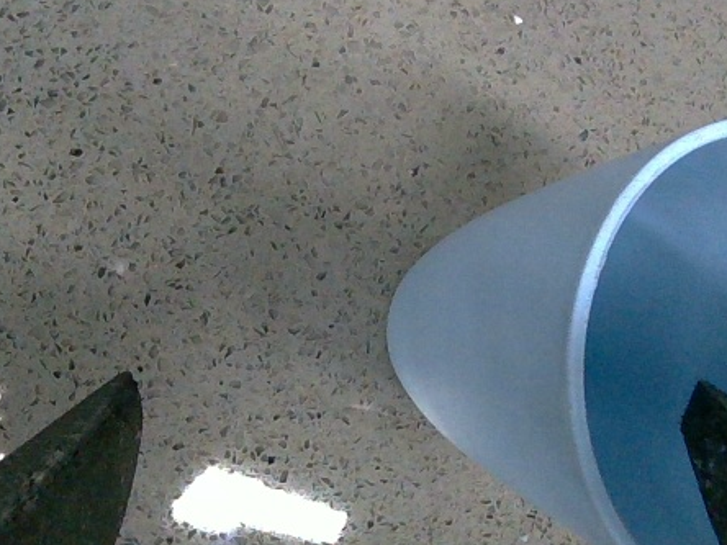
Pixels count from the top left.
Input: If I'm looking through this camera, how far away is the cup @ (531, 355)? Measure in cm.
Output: 9.6 cm from the camera.
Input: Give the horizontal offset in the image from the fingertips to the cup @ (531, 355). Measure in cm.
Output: 1.6 cm to the right or so.
